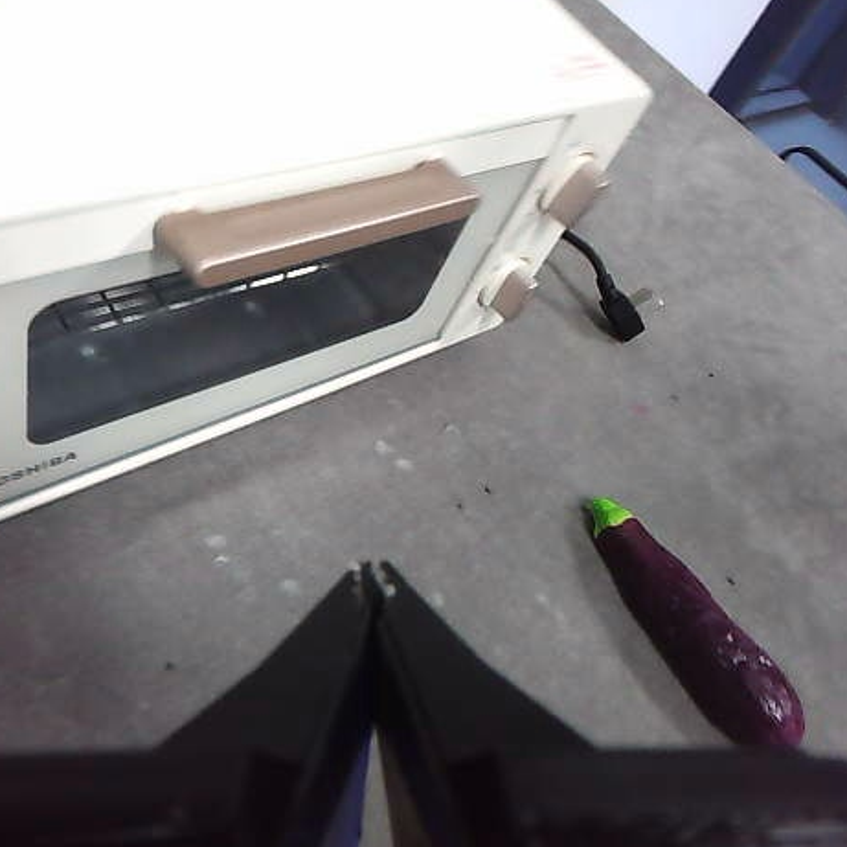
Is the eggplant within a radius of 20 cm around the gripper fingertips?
no
